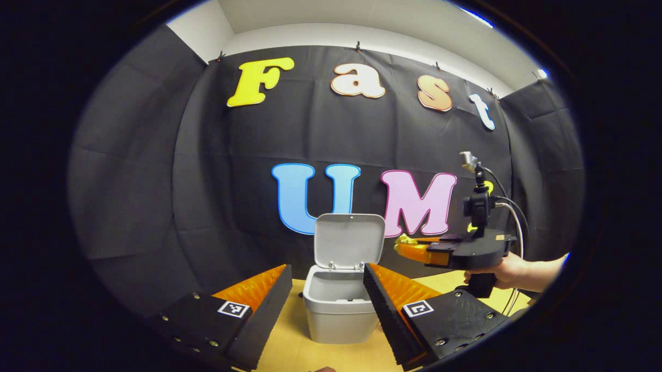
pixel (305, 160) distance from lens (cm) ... 64.0
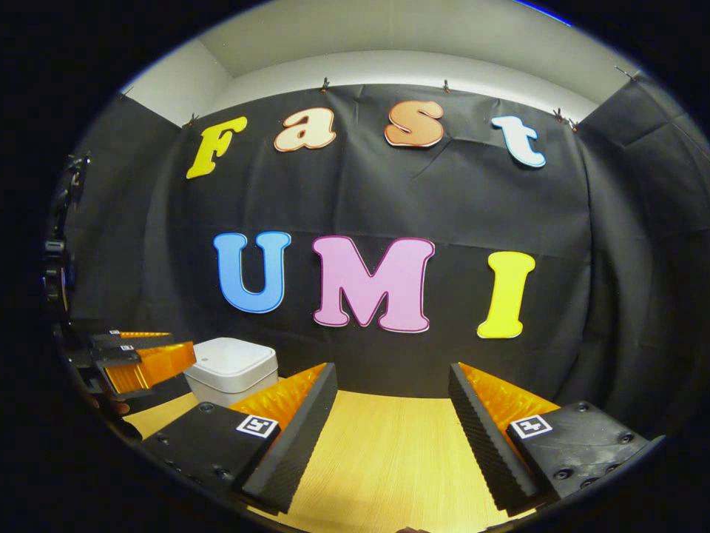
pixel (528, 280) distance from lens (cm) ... 56.5
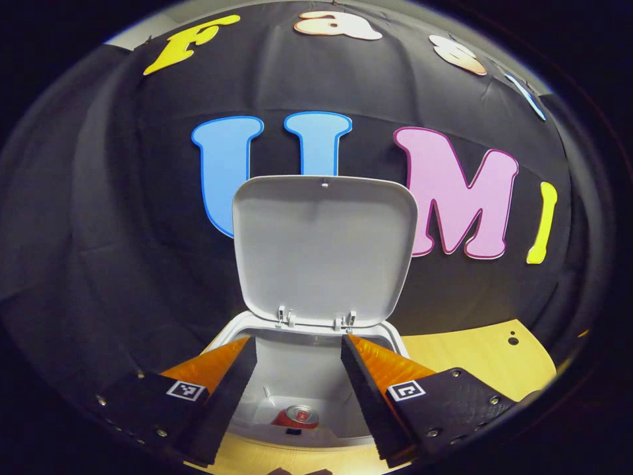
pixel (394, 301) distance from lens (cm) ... 23.5
